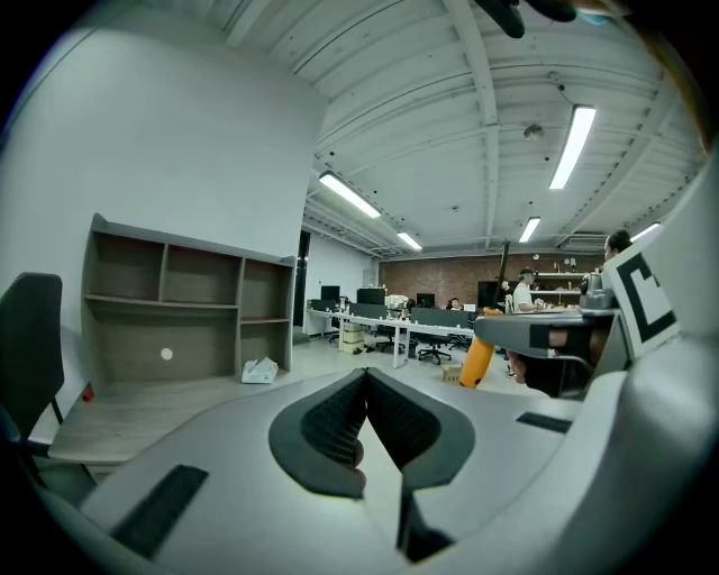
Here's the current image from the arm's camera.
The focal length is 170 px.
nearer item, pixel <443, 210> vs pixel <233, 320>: Pixel <233, 320>.
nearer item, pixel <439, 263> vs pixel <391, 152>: Pixel <391, 152>.
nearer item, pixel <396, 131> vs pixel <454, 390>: Pixel <454, 390>.
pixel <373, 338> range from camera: 4.50 metres.
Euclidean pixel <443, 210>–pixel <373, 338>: 3.54 metres.
